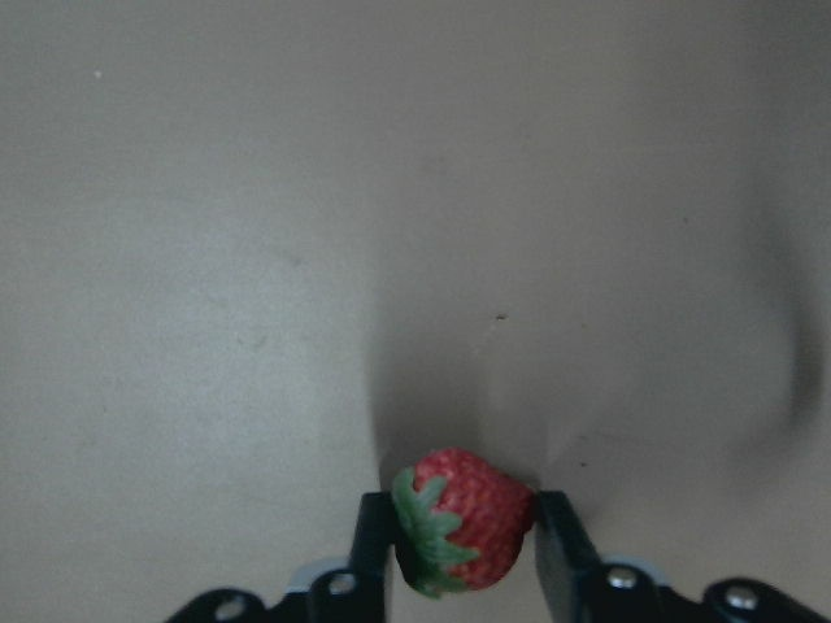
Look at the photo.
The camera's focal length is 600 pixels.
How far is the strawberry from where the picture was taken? 13.6 cm
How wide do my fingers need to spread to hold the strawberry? 3.2 cm
